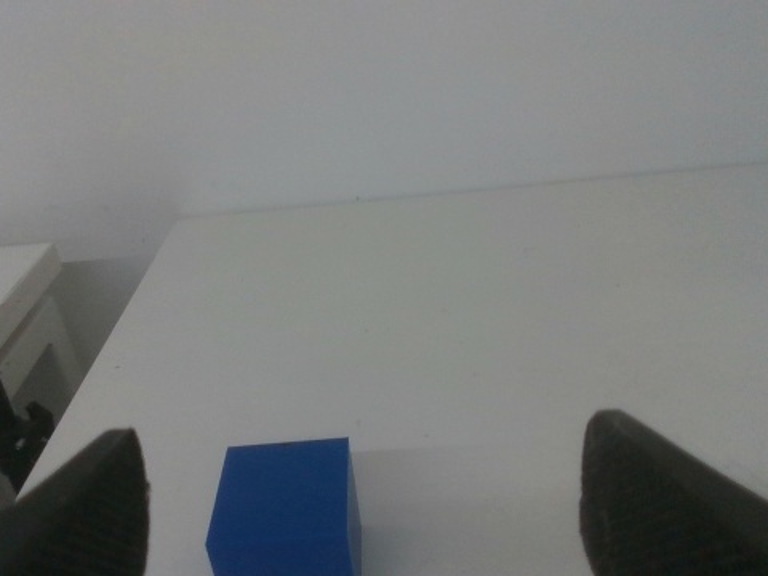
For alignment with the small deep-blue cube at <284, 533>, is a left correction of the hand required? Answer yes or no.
yes
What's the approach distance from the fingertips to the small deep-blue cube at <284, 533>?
0.110 metres
